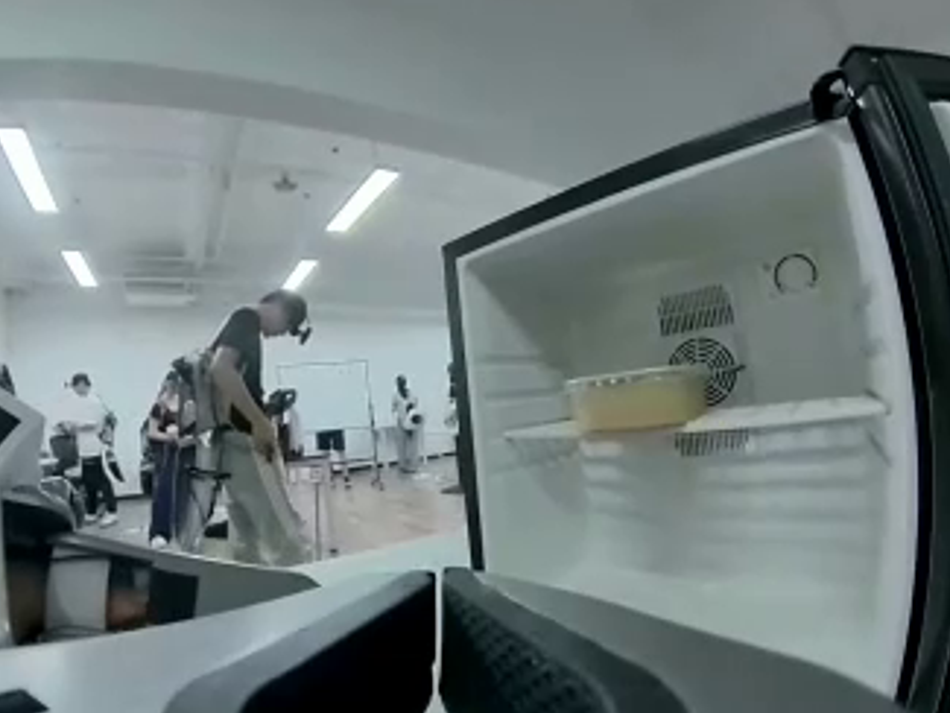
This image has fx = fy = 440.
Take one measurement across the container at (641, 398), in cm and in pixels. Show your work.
Physical span ≈ 11.8 cm
Edges: (571, 410), (707, 391)
Span in the image = √((707 - 571)² + (410 - 391)²) = 137 px
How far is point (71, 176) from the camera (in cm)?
273.1
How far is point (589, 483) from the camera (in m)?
0.56
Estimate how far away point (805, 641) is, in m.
0.27
